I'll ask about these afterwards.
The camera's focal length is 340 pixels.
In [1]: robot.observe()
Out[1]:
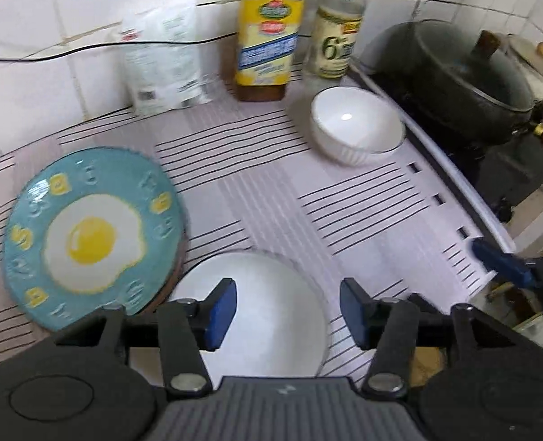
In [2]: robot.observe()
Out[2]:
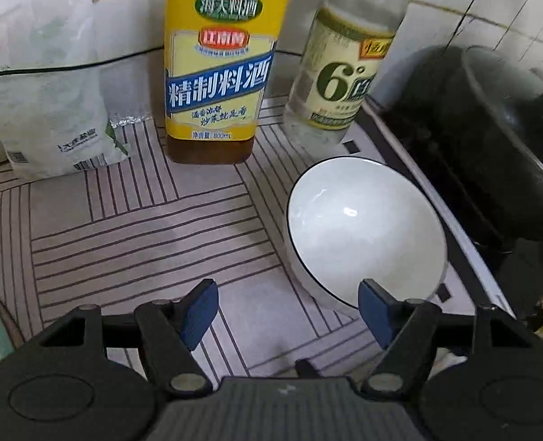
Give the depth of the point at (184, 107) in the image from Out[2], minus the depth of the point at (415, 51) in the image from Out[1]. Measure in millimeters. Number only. -250
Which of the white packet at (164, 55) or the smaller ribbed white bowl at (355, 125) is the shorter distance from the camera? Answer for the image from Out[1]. white packet
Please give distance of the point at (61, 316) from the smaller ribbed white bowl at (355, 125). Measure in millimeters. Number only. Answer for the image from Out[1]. 414
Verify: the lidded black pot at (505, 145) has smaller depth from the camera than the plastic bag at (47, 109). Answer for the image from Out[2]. No.
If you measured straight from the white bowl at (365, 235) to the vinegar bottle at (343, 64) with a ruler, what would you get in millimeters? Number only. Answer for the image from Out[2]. 137
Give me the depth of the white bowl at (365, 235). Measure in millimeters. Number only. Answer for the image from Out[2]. 265
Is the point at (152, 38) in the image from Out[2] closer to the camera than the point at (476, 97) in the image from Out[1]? Yes.
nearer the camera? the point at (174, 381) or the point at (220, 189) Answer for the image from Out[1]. point at (174, 381)
